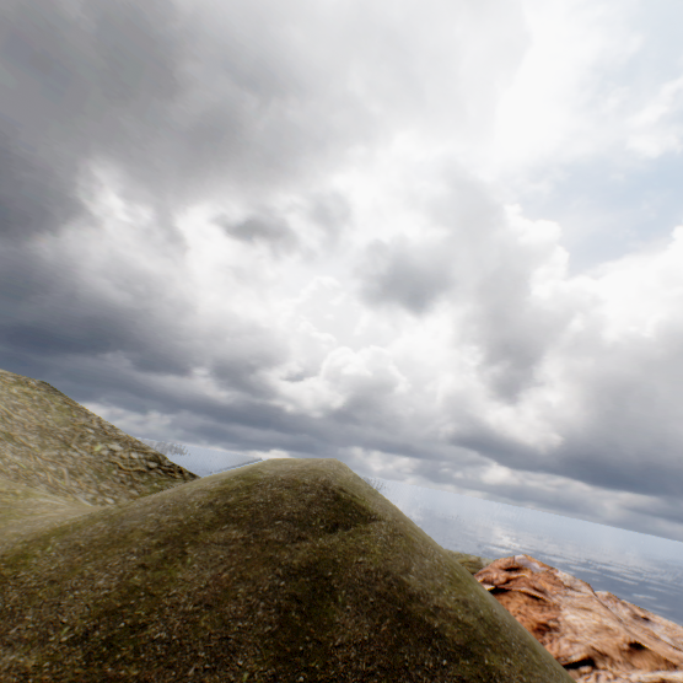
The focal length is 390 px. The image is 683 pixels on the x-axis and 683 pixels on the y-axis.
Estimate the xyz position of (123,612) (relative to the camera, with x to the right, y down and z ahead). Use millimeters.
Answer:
(-3562, 4506, 6534)

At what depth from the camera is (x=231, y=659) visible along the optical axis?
582 cm

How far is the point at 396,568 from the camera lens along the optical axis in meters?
7.84

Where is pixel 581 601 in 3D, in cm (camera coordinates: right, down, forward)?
(1318, 1433, 2035)

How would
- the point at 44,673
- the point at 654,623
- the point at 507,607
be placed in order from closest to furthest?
the point at 44,673
the point at 507,607
the point at 654,623

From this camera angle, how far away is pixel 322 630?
6.36 metres

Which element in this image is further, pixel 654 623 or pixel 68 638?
pixel 654 623

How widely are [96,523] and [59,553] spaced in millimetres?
1038

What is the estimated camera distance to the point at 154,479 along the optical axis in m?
32.4

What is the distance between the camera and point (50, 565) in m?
7.67

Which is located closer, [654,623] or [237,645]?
[237,645]

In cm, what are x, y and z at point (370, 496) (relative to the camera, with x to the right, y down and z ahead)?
(84, 438, 1074)

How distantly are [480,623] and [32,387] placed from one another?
4318cm

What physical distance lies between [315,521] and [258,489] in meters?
1.86

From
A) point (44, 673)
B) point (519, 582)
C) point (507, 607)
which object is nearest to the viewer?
point (44, 673)

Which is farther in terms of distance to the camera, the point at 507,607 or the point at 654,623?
the point at 654,623

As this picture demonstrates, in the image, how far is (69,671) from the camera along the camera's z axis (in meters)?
5.63

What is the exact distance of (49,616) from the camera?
21.3 feet

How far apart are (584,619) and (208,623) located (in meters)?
16.3

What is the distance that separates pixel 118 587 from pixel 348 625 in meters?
4.11

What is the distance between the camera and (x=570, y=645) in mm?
13441

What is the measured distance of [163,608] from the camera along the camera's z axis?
659 cm

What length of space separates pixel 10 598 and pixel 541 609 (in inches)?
722
